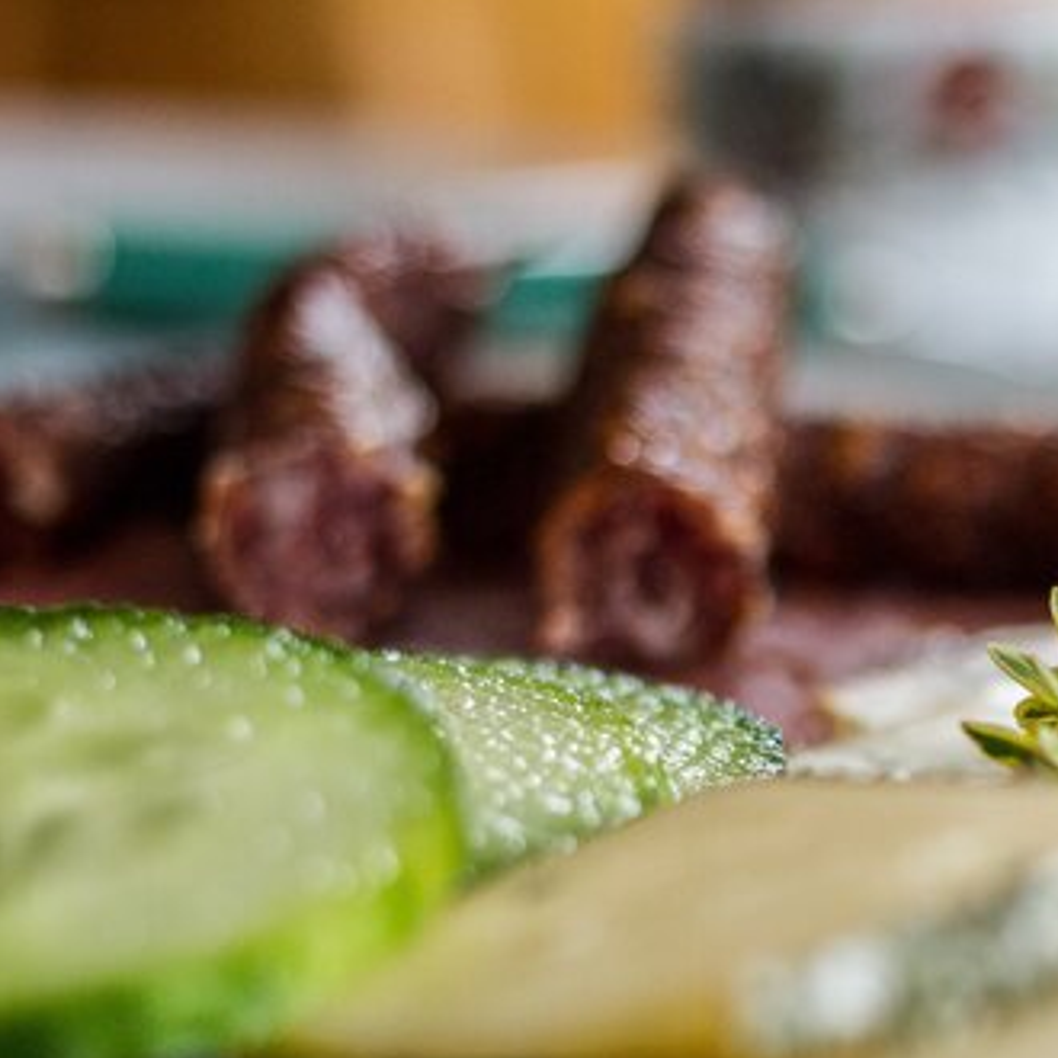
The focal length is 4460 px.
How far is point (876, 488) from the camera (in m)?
0.34
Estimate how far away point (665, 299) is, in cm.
32.9
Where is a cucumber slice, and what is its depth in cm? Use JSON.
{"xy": [575, 748], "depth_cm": 23.8}
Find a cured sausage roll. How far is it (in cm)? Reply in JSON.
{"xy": [671, 444], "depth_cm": 31.2}
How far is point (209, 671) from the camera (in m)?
0.22
